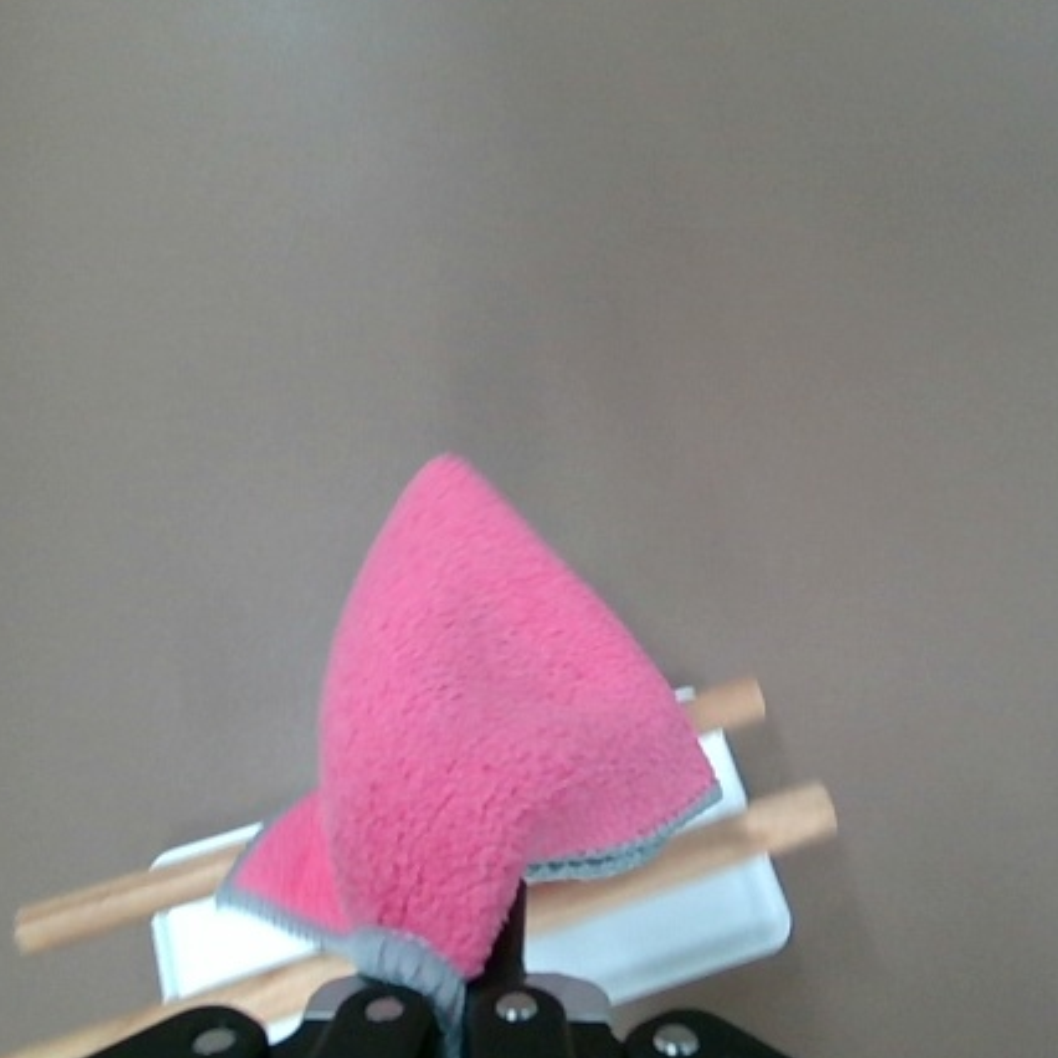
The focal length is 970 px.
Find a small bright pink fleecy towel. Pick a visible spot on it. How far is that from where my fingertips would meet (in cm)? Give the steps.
Where the fingertips would meet: at (473, 933), depth ≈ 16.4 cm
Small bright pink fleecy towel: at (507, 743), depth ≈ 14.9 cm
Ahead = object depth - fingertip depth = 14.9 - 16.4 = -1.5 cm
Right of the fingertips ≈ 0.6 cm
Down from the fingertips ≈ -3.5 cm
Distance = √(ahead² + right² + down²) = √((-1.5)² + 0.6² + (-3.5)²) = 3.9 cm
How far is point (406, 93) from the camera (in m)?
0.529
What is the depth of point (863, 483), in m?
0.432
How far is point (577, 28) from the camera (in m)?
0.538
